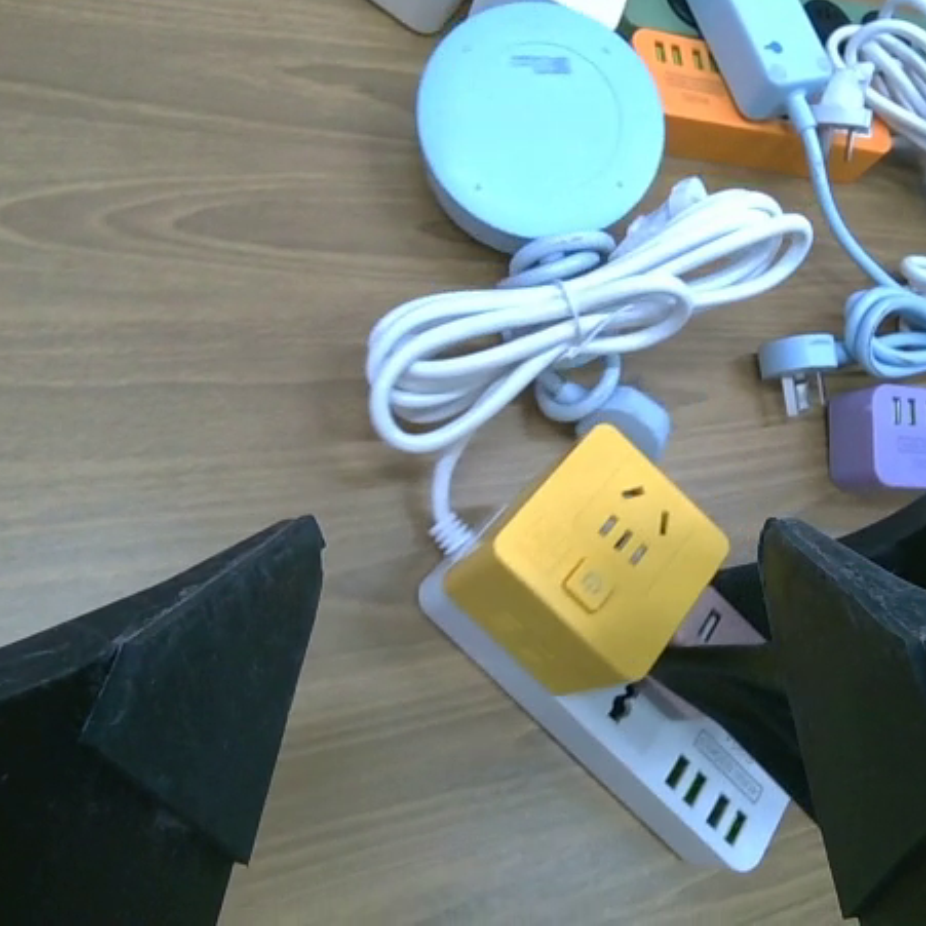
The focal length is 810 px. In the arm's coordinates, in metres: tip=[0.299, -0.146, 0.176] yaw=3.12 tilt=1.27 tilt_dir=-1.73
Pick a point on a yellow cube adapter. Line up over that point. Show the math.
Yellow cube adapter: pixel (582, 582)
Going straight down, the gripper lands at: (381, 636)
Gap right in the image ≈ 0.039 m
Gap up in the image ≈ 0.006 m
Image right, in the arm's axes = (cos(yaw), sin(yaw)) = (cos(3.12), sin(3.12)) = (-1.000, 0.022)
Image up, in the arm's axes = (-sin(yaw), cos(yaw)) = (-0.022, -1.000)
Move = gap right · image right + gap up · image up = 0.039 · (-1.000, 0.022) + 0.006 · (-0.022, -1.000) = (-0.039, -0.005) m
New position = tip + move = (0.299, -0.146) + (-0.039, -0.005) = (0.260, -0.151) m
Length of the move = √((-0.039)² + (-0.005)²) = 0.039 m
Lined up already (within 0.02 m)? 0.039 ≥ 0.02, so no
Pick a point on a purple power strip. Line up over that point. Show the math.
Purple power strip: pixel (902, 438)
Going straight down, the gripper lands at: (381, 636)
Gap right in the image ≈ 0.230 m
Gap up in the image ≈ 0.096 m
Image right, in the arm's axes = (cos(yaw), sin(yaw)) = (cos(3.12), sin(3.12)) = (-1.000, 0.022)
Image up, in the arm's axes = (-sin(yaw), cos(yaw)) = (-0.022, -1.000)
Move = gap right · image right + gap up · image up = 0.230 · (-1.000, 0.022) + 0.096 · (-0.022, -1.000) = (-0.232, -0.091) m
New position = tip + move = (0.299, -0.146) + (-0.232, -0.091) = (0.067, -0.237) m
Length of the move = √((-0.232)² + (-0.091)²) = 0.249 m
Lined up already (within 0.02 m)? 0.249 ≥ 0.02, so no
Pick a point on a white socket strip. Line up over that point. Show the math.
White socket strip: pixel (660, 756)
Going straight down, the gripper lands at: (381, 636)
Gap right in the image ≈ 0.096 m
Gap up in the image ≈ -0.042 m
Image right, in the arm's axes = (cos(yaw), sin(yaw)) = (cos(3.12), sin(3.12)) = (-1.000, 0.022)
Image up, in the arm's axes = (-sin(yaw), cos(yaw)) = (-0.022, -1.000)
Move = gap right · image right + gap up · image up = 0.096 · (-1.000, 0.022) + (-0.042) · (-0.022, -1.000) = (-0.095, 0.044) m
New position = tip + move = (0.299, -0.146) + (-0.095, 0.044) = (0.204, -0.102) m
Length of the move = √((-0.095)² + 0.044²) = 0.105 m
Lined up already (within 0.02 m)? 0.105 ≥ 0.02, so no
